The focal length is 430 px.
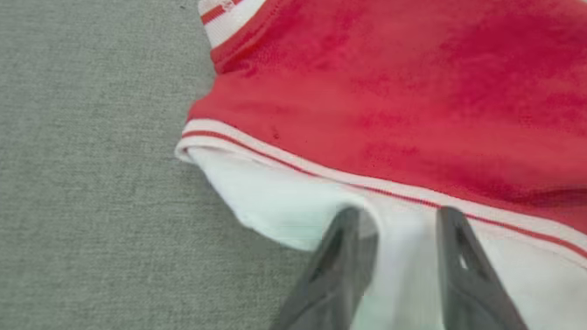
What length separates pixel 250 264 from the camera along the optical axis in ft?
0.478

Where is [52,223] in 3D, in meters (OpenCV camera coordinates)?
(-0.076, 0.019, 0.153)

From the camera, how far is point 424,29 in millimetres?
177

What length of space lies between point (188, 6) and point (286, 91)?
0.313 feet

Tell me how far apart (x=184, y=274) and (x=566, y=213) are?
14.1 centimetres

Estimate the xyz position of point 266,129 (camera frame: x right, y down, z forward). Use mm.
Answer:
(-9, -12, 158)

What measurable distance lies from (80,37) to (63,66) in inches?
0.84

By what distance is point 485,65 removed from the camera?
0.595 feet

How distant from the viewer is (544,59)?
18.0cm

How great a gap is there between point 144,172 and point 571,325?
0.518ft

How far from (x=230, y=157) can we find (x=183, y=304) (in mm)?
47

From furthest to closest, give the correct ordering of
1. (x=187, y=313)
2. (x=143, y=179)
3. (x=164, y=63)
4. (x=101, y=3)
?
(x=101, y=3), (x=164, y=63), (x=143, y=179), (x=187, y=313)

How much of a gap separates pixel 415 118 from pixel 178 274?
0.107 m

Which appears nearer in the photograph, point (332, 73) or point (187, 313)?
point (187, 313)

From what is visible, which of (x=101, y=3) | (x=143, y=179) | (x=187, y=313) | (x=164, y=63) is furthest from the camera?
(x=101, y=3)

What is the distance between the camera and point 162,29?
0.221 m

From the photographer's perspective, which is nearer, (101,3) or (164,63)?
(164,63)

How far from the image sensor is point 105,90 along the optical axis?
191 mm

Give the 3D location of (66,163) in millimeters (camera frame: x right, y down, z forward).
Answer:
(-78, 0, 167)

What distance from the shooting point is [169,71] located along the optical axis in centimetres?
20.0

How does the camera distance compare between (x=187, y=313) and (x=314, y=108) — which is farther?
(x=314, y=108)

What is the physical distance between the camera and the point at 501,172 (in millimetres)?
152

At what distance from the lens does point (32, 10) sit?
22.8 cm
